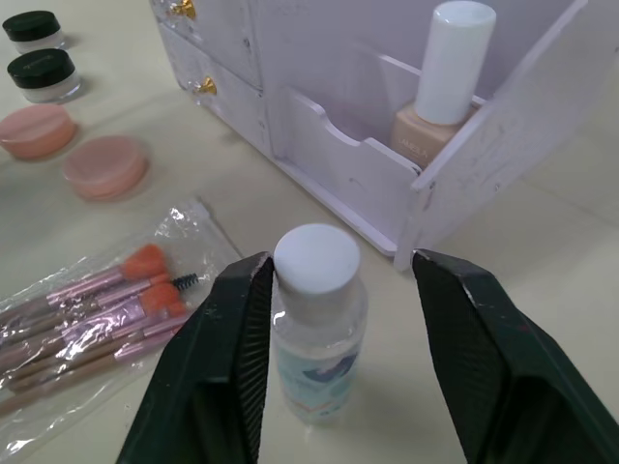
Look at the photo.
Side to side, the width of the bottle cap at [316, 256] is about 2.1 cm.
